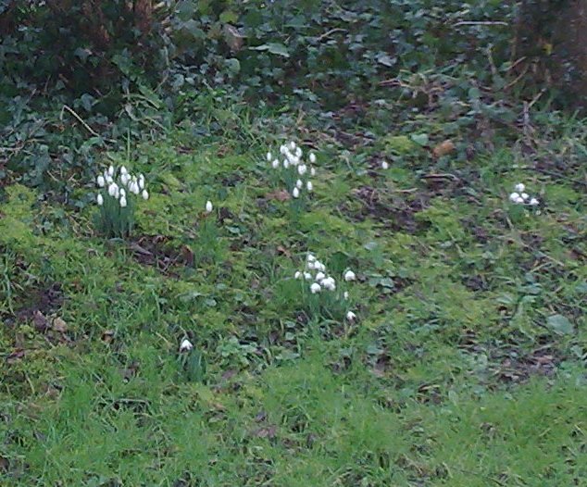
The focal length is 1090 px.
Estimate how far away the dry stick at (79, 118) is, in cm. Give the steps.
Opposite edges: (60, 114), (99, 136)
Actual span ≈ 25.6 cm
Span in pixels = √((99 - 60)² + (136 - 114)²) = 45 px
Depth = focal length × actual span / span in pixels = 1090 × 25.6 / 45 = 620.1 cm
